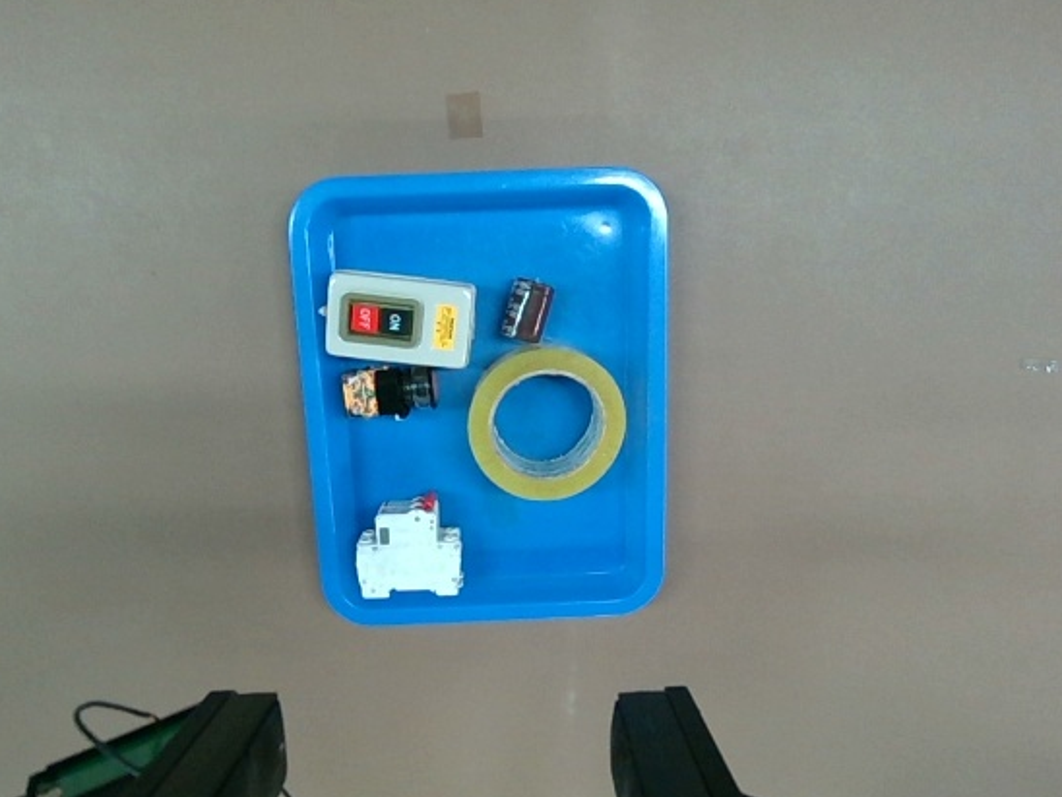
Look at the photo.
If only a small patch of counter is free, is the tape the worse one to put there rather than the blue tray near (582, 229)?
Answer:
no
If the robot must push one through a tight opening, which is the safer choice, the blue tray near (582, 229) or the tape?
Answer:
the tape
